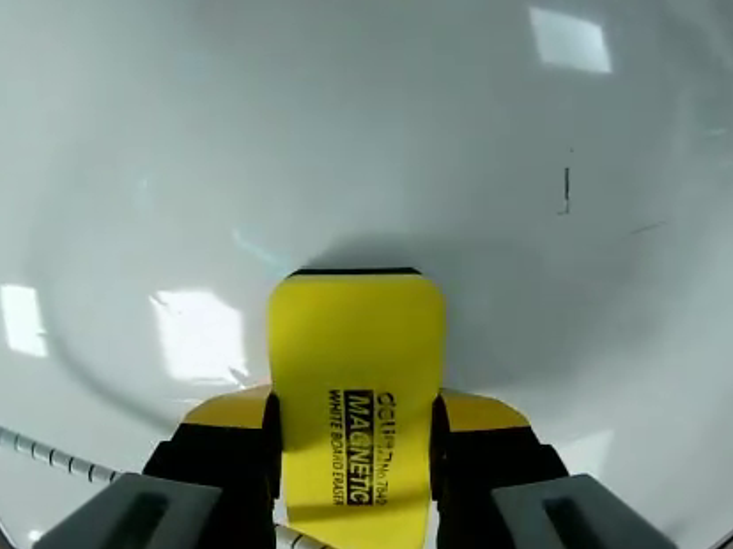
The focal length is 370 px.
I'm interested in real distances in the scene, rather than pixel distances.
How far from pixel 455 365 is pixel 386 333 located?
48 millimetres

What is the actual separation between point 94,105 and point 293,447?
15.6 cm

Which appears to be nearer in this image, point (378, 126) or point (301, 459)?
point (301, 459)

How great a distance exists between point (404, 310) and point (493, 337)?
0.171 feet

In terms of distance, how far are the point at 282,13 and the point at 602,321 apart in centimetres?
17.4

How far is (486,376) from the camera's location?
0.13 meters

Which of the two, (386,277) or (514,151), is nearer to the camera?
(386,277)

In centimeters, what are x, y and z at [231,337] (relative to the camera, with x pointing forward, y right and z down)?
(12.9, -4.9, 2.4)

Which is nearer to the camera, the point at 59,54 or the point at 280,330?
the point at 280,330

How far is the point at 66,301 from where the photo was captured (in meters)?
0.13

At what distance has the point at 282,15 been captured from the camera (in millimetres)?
114

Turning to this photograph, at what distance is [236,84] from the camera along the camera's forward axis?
0.12 metres

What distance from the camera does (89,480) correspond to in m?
0.14

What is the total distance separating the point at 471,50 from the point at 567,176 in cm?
5.9

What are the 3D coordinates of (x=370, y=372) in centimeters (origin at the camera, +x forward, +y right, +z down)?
(9.4, 0.1, 2.5)

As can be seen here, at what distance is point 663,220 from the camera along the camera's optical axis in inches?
4.82

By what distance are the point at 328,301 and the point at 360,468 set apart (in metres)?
0.05

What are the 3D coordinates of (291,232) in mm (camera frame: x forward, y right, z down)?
(124, -25, -14)

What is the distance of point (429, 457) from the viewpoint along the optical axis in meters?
0.10

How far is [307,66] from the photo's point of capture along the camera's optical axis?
11.7 cm

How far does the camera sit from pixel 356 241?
0.408 feet
